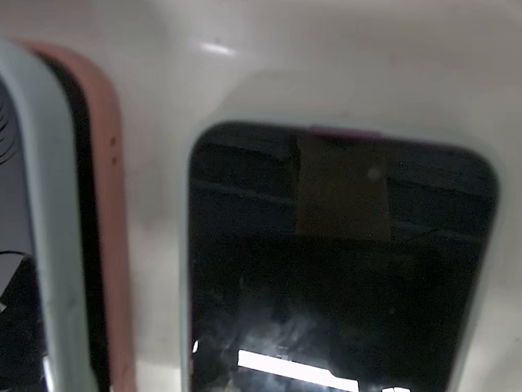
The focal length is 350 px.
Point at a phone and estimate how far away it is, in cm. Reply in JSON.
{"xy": [336, 315], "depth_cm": 9.7}
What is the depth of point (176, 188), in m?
0.092
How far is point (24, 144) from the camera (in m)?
0.066
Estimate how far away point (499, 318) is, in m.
0.095
